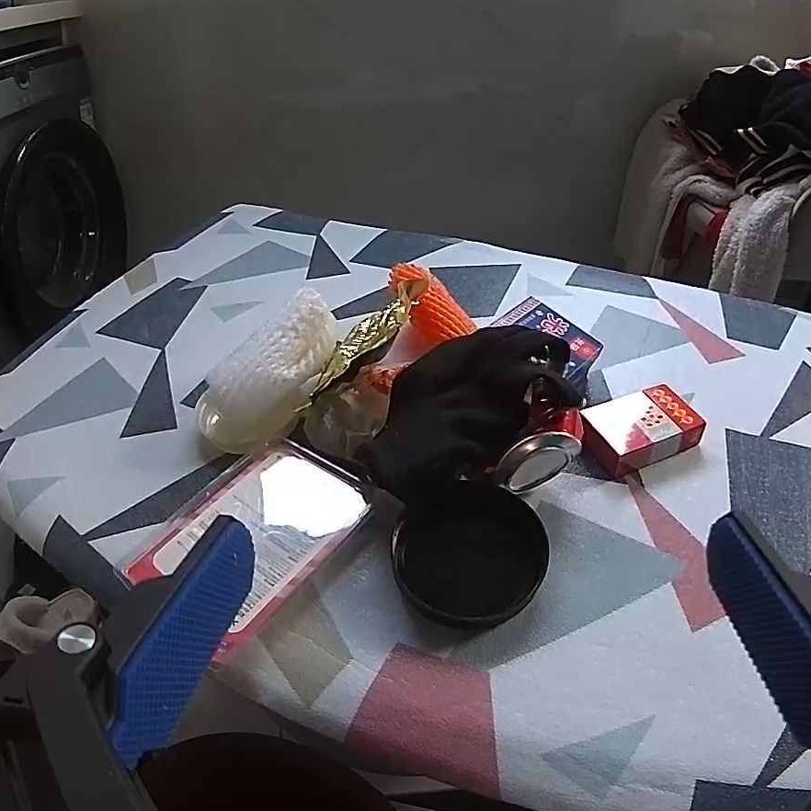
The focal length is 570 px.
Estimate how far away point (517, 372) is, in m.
0.377
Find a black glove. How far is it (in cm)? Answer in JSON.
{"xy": [464, 409], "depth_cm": 36.9}
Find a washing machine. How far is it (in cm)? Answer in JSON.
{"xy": [24, 196], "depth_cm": 77.9}
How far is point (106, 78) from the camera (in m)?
1.018
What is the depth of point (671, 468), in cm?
42.0
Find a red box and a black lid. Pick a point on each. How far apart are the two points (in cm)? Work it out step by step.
Red box: pixel (642, 430), depth: about 42.0 cm
Black lid: pixel (471, 559), depth: about 34.0 cm
Difference in the image plane: about 14.7 cm
Depth difference = 42.0 - 34.0 = 8.0 cm
Total distance = sqrt(difference in the image plane^2 + depth difference^2) = sqrt(14.7^2 + 8.0^2) = 16.7 cm
